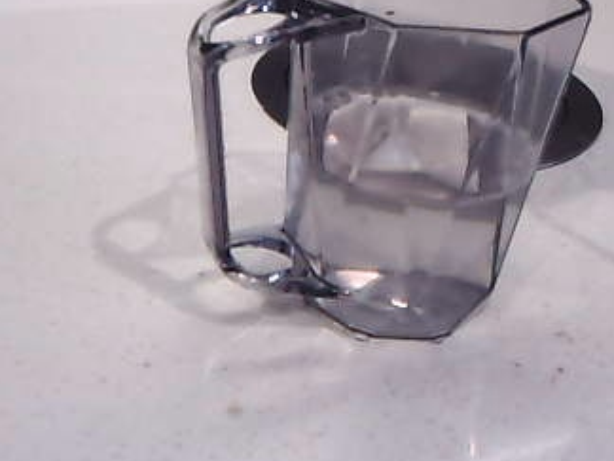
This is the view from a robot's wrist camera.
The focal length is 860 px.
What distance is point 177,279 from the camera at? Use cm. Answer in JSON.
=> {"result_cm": 28.0}
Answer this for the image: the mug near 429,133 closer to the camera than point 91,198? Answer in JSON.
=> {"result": true}
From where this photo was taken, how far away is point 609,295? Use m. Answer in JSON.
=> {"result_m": 0.290}
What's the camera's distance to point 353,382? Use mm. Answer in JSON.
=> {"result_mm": 246}
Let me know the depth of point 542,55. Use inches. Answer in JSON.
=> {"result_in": 8.2}
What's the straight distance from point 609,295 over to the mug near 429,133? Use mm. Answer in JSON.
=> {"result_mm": 109}
